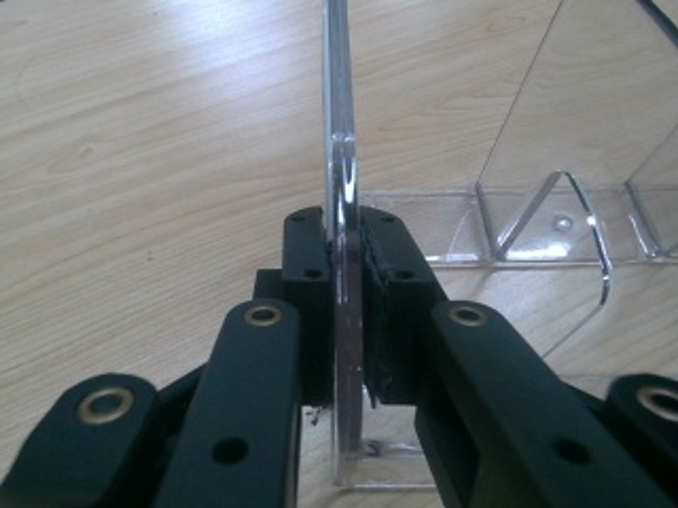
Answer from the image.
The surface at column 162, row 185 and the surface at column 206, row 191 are 26 mm apart.
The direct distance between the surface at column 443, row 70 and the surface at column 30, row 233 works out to 265 mm.
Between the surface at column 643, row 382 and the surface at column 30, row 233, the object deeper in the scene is the surface at column 30, row 233.
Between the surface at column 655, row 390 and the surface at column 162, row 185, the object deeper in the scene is the surface at column 162, row 185.
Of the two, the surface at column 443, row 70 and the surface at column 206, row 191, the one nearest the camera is the surface at column 206, row 191.
